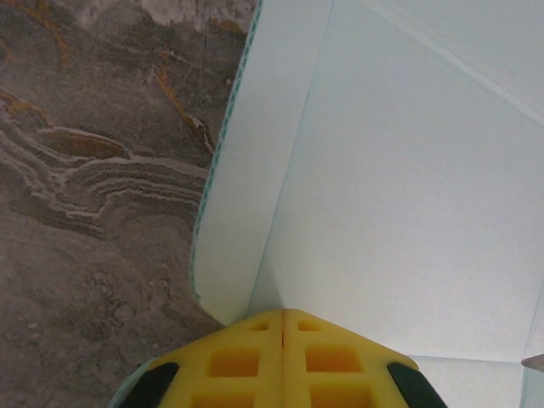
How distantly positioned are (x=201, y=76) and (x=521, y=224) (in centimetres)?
13.9

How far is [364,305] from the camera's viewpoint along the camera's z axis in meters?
0.106

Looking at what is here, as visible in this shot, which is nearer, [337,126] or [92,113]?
[92,113]

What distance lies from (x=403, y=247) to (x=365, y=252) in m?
0.016

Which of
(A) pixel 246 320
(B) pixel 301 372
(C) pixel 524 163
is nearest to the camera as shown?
(B) pixel 301 372

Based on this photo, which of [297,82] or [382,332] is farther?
[382,332]

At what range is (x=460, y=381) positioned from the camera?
0.132m

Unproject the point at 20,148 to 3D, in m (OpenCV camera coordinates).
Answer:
(-0.052, -0.011, 0.067)

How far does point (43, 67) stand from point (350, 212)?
0.083 meters

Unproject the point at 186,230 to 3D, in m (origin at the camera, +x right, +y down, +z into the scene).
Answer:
(-0.022, 0.006, 0.082)

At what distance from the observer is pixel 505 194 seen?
0.131m

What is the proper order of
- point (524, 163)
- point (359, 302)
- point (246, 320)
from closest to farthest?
point (246, 320) → point (359, 302) → point (524, 163)

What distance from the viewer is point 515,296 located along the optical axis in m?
0.142

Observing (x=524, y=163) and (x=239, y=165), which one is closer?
(x=239, y=165)

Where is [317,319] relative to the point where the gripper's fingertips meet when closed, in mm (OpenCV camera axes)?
(9, -7, -11)

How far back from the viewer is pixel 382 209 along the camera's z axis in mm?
106

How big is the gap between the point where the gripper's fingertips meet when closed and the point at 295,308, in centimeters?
0.7

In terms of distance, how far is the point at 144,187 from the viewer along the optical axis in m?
0.077

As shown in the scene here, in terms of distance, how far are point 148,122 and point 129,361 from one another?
0.057 m

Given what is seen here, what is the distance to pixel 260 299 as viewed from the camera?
90 mm

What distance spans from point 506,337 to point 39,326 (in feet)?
0.556

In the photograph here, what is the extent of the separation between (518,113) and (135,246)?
0.146 m

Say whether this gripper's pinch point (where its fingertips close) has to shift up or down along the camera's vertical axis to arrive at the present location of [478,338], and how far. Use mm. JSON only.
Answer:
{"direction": "down", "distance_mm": 20}

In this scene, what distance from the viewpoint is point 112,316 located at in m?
0.077

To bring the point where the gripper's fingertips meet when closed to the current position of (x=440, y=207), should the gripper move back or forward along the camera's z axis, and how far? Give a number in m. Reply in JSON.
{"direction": "forward", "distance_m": 0.023}

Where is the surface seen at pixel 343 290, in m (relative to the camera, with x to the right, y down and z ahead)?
(0.021, 0.026, 0.102)

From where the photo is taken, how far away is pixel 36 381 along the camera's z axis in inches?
2.83
